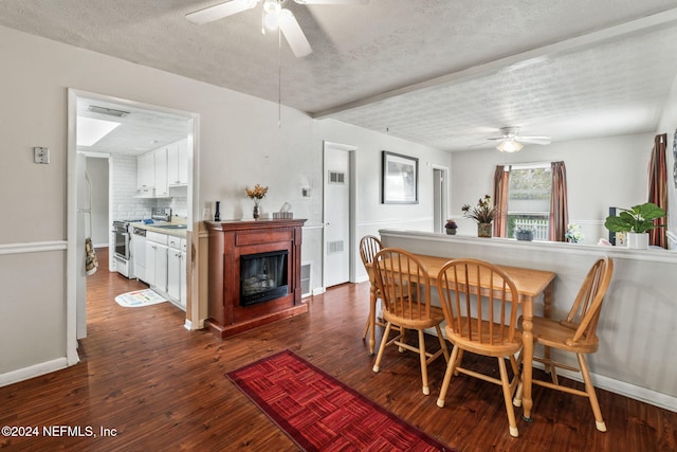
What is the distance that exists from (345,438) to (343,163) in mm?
3870

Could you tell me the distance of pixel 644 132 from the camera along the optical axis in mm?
5211

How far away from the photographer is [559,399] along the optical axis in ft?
6.86

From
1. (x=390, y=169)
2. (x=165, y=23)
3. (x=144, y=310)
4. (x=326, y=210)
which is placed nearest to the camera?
(x=165, y=23)

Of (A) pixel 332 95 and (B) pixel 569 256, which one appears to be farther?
(A) pixel 332 95

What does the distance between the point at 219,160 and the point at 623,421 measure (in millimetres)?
3864

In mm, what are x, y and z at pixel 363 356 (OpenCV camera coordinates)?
(214, 1122, 2666)

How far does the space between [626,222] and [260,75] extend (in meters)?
3.23

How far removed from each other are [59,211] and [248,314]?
6.05 feet

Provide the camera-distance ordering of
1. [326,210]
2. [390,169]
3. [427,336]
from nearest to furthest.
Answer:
1. [427,336]
2. [326,210]
3. [390,169]

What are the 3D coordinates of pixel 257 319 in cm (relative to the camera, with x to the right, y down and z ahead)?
(-87, 100, 334)

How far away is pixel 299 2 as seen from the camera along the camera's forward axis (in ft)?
5.35

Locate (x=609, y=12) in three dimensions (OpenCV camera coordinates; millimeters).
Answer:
(1713, -1349, 1952)

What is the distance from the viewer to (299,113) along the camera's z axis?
4148mm

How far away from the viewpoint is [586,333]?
1900 millimetres

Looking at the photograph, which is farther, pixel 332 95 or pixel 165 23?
pixel 332 95

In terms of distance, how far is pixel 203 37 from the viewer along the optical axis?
2338 millimetres

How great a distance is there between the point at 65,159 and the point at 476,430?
3.49 metres

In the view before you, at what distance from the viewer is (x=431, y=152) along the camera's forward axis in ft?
22.3

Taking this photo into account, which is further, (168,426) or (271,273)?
(271,273)

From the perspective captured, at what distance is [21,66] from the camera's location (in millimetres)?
2264

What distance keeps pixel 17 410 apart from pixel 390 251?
2.62 m

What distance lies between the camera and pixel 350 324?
337 centimetres
